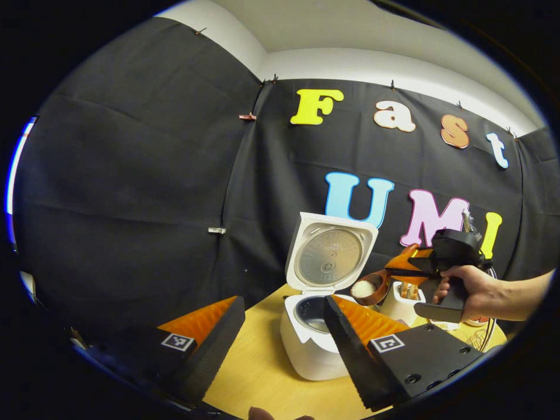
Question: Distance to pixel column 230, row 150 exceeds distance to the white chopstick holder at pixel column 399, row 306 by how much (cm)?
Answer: Around 53.4 cm

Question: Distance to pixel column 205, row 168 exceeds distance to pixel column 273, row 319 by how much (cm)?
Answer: Around 31.4 cm

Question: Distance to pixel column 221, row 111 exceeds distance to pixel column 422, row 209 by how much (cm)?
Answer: Around 12.3 cm

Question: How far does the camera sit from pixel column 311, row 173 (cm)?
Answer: Around 90.1 cm

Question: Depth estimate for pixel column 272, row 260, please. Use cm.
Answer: Around 95.0 cm

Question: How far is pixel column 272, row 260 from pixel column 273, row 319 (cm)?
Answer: Around 44.3 cm

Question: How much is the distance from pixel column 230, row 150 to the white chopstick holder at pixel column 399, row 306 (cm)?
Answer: Around 111.0 cm

